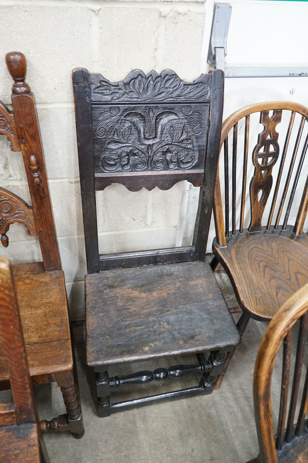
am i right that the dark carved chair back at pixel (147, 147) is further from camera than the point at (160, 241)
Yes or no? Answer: no
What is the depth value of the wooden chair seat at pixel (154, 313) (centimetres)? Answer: 141.3 cm
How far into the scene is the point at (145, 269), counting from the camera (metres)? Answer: 1.557 m
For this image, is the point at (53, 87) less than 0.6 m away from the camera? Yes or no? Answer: no
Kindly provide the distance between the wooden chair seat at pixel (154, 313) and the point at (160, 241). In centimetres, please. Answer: 40.2 cm
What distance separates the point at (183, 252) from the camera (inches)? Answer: 62.1 in
